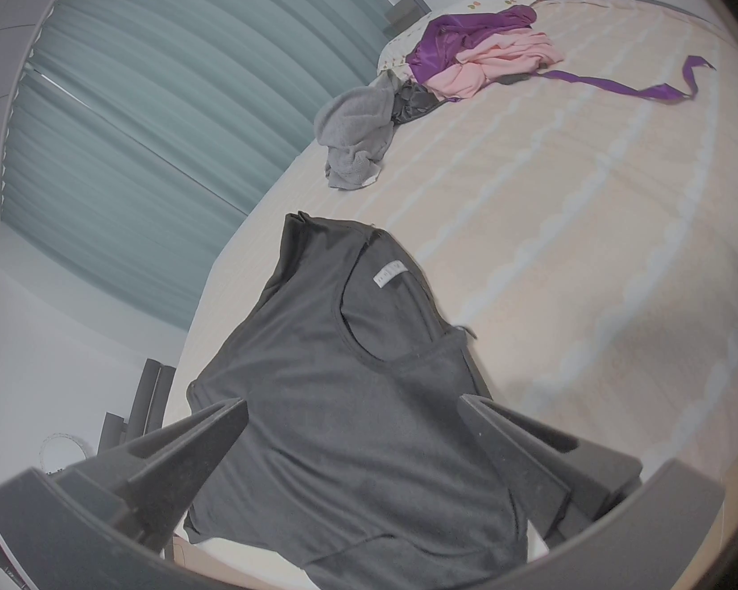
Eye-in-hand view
Operator: What is the depth value of the point at <285, 294>?
[A] 35.6 cm
[B] 70.1 cm
[C] 18.1 cm
Robot: [A]
Operator: I'm wondering how far the point at <182, 313> is from the point at <250, 434>.
[A] 250.3 cm
[B] 169.6 cm
Robot: [A]
Operator: which is deeper the point at <182, 313> or the point at <410, 311>
[A] the point at <410, 311>
[B] the point at <182, 313>
Robot: [B]
Operator: Which is the more faraway one, the point at <518, 293> or the point at <250, 434>?
[A] the point at <250, 434>
[B] the point at <518, 293>
Robot: [A]
